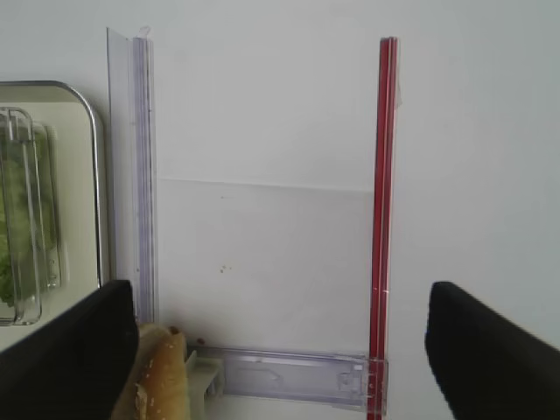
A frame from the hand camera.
is the red strip on the gripper's right side Answer: yes
What vertical jog, in the gripper's own frame, puts the fingertips in line with the red strip? Answer: up: 6.2 cm
Would a 12 cm advance of the TCP along its approach vector fall short of the red strip? Answer: yes
